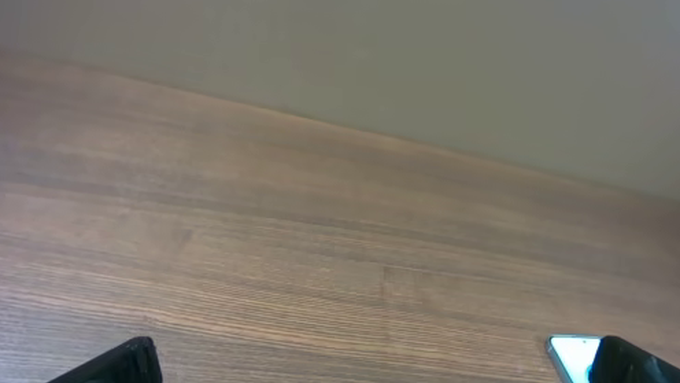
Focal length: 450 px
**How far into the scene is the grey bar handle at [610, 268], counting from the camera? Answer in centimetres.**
not in view

